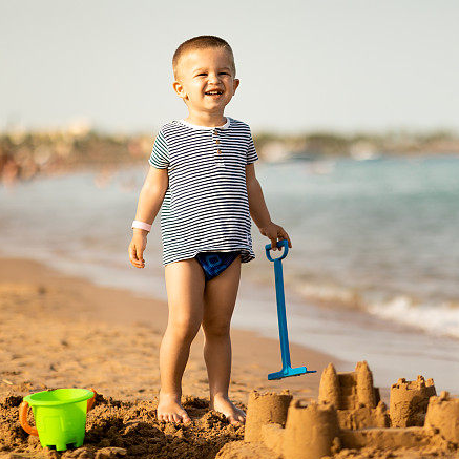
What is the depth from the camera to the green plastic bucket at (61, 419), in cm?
325.4
